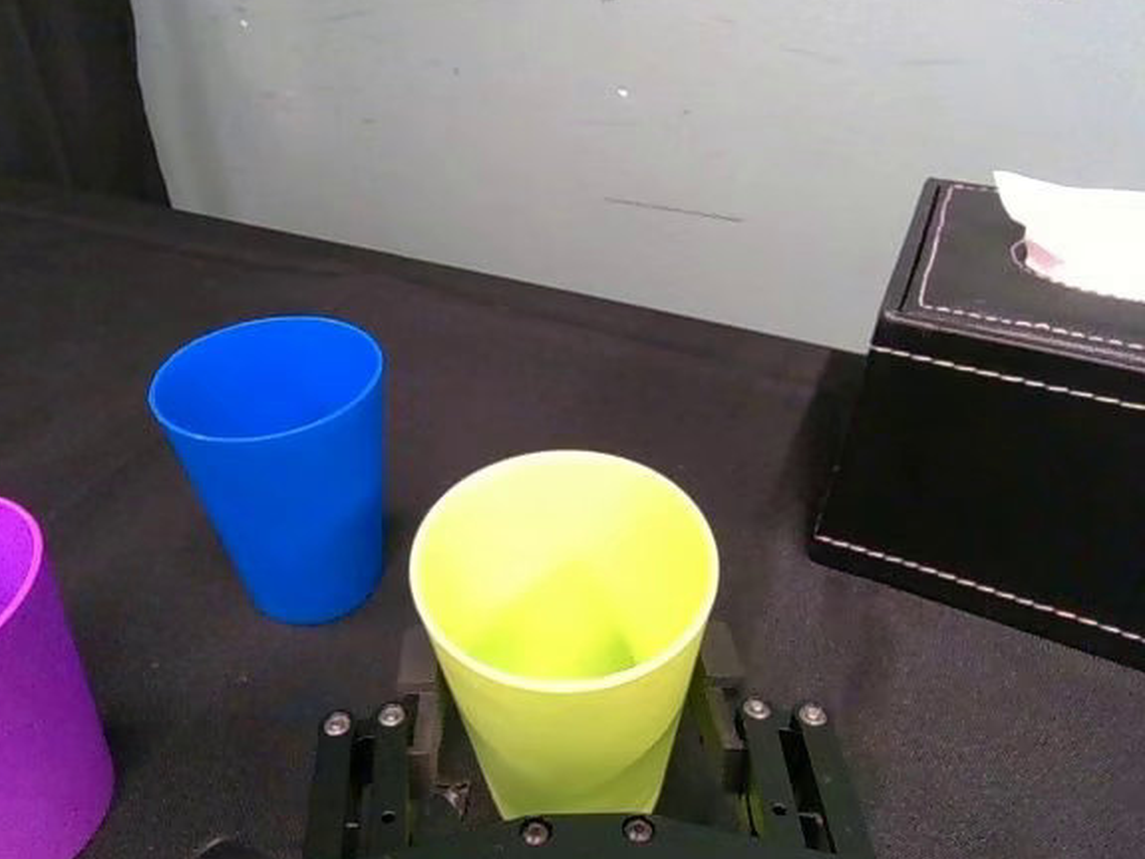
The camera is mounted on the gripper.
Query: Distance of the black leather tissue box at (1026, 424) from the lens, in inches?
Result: It's 8.2 in away.
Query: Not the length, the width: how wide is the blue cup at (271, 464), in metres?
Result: The blue cup at (271, 464): about 0.054 m.
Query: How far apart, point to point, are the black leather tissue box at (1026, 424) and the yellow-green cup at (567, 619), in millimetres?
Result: It's about 135 mm.
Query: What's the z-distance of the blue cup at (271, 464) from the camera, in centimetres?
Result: Looks like 19.8 cm.
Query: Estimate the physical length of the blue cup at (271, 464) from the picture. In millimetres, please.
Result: Estimated 91 mm.
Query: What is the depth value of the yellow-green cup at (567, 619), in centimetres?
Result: About 18.6 cm.
